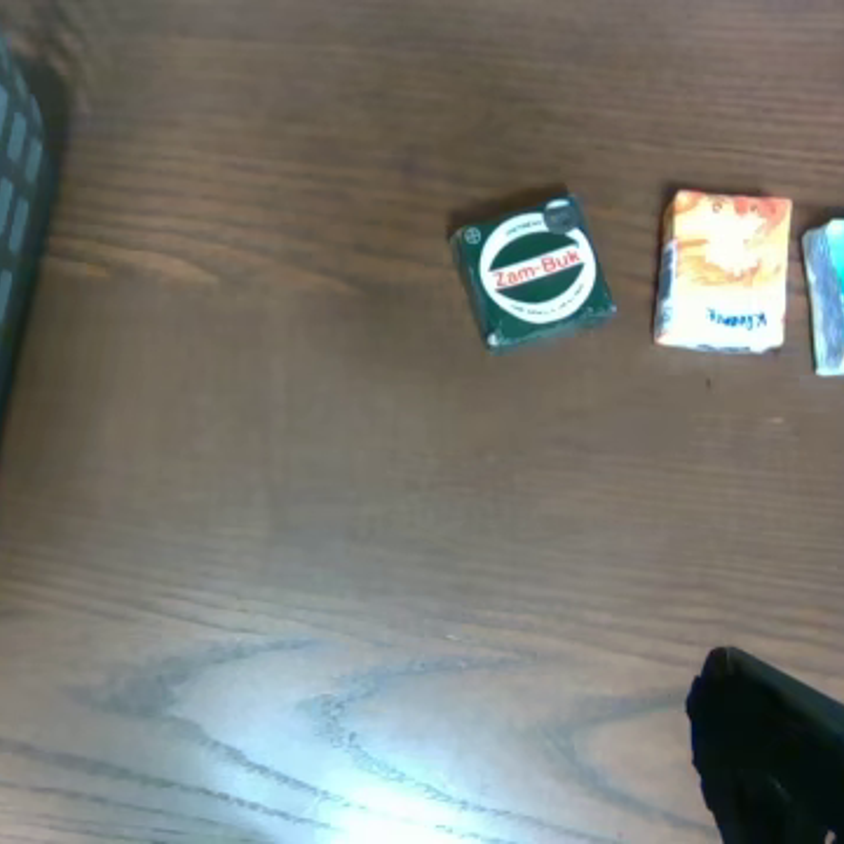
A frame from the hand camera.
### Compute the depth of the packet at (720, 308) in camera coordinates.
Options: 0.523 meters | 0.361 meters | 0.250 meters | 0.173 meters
0.361 meters

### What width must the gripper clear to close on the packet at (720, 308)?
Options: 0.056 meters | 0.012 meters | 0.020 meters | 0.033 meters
0.056 meters

